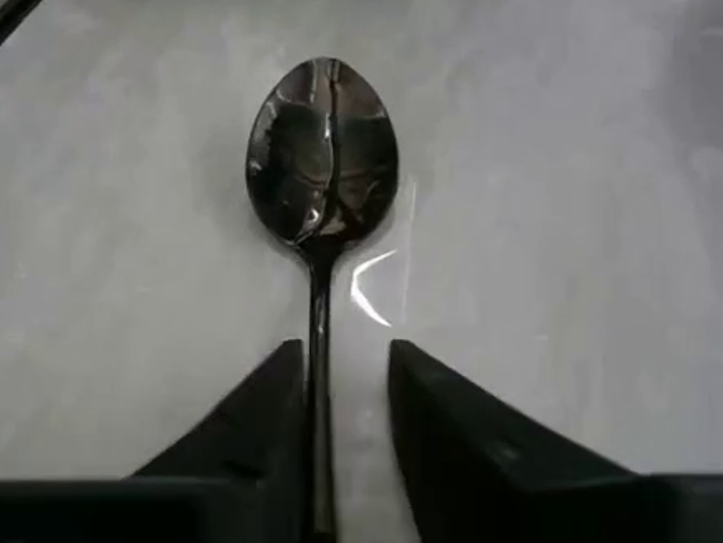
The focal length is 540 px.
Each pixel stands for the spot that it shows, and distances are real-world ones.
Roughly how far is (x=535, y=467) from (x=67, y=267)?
0.375 ft

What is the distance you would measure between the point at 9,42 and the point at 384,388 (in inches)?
7.61

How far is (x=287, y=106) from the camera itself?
0.12 metres

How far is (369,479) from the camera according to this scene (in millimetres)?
98

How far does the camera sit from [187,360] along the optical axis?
11.0 centimetres

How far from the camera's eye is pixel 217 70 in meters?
0.18

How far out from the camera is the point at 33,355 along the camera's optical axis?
113 mm

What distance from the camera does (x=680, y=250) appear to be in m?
0.14

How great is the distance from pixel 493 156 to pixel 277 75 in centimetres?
7.5

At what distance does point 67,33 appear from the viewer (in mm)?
193

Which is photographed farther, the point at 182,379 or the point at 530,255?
the point at 530,255

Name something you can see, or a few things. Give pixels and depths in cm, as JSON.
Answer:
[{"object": "thin handle", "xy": [321, 341], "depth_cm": 11.3}, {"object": "dark spoon", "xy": [323, 149], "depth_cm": 12.1}]

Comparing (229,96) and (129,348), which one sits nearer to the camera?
(129,348)

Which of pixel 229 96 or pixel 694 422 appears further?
pixel 229 96

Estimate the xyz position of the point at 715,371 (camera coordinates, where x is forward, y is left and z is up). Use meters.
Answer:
(0.112, -0.069, -0.020)

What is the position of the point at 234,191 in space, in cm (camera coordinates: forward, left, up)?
(13.9, 3.4, 2.1)

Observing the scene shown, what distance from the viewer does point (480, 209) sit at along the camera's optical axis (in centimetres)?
14.2

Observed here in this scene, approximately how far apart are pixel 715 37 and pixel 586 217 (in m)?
0.09
